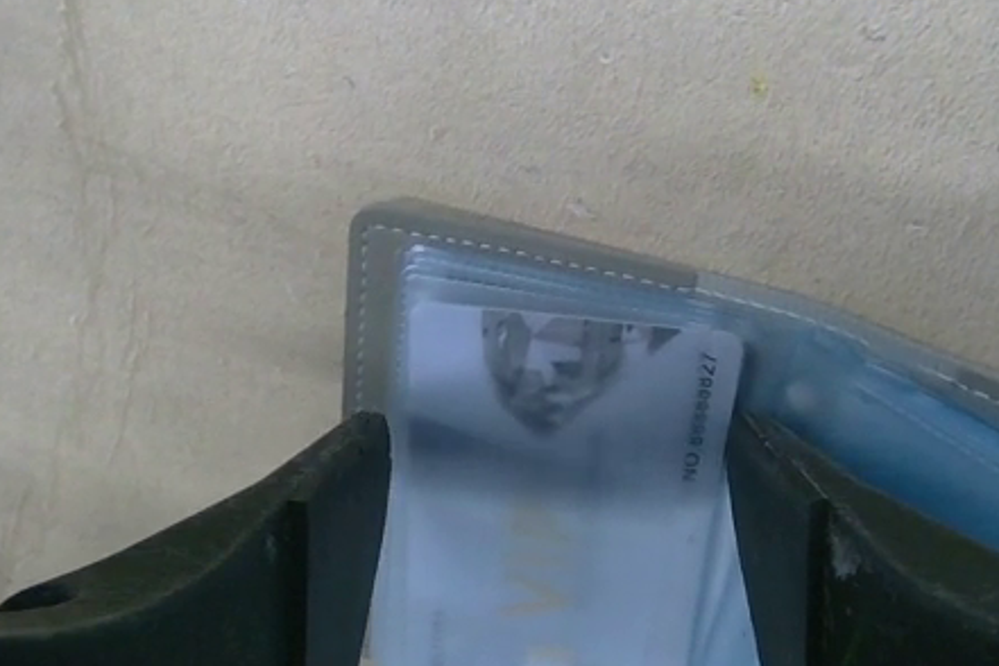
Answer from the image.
Operator: moving the gripper 4 centimeters forward: do the fingertips end up short of the grey card holder at (377, 304)?
Options: No | Yes
Robot: No
Operator: If the goal is to move the gripper away from the grey card holder at (377, 304), is the correct sideways direction left or right?
Options: left | right
Robot: right
Operator: Direction check: does moving the pale credit card to the grey card holder at (377, 304) mean going left or right in the image?
Options: right | left
Robot: left
Operator: In the image, should the grey card holder at (377, 304) move up or down to reach the pale credit card?
Options: down | up
Robot: down
